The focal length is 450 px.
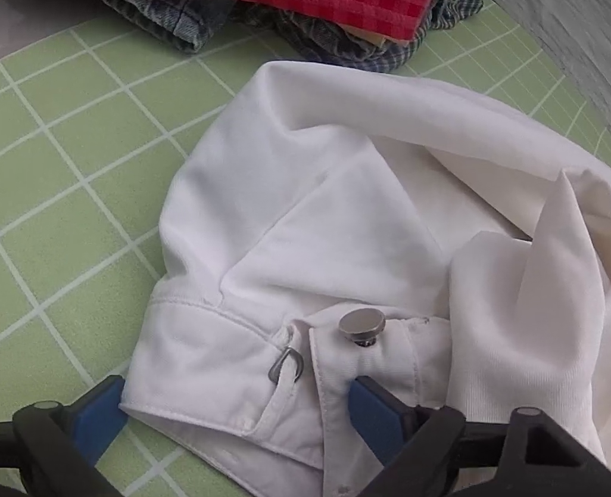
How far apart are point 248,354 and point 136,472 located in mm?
64

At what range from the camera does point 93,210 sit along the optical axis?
0.569ft

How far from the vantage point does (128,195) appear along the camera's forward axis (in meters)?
0.182

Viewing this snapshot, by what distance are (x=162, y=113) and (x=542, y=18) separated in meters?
0.488

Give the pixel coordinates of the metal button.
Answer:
[363,322]

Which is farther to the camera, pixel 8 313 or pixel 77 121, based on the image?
pixel 77 121

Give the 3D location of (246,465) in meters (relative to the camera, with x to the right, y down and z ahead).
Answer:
(-0.019, 0.078, 0.144)

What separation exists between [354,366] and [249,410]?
0.126ft

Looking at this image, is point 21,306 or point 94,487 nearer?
point 94,487

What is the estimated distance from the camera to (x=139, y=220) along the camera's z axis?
0.589 ft

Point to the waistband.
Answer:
[217, 352]

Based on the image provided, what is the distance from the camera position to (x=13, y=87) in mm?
182

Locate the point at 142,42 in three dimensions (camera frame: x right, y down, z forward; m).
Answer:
(-0.091, -0.122, 0.223)

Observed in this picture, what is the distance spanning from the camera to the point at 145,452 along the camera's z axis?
0.467ft

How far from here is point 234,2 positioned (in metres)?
0.229

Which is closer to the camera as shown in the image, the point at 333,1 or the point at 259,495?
the point at 259,495

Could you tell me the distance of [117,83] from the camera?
0.205 meters

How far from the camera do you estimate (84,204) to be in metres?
0.173
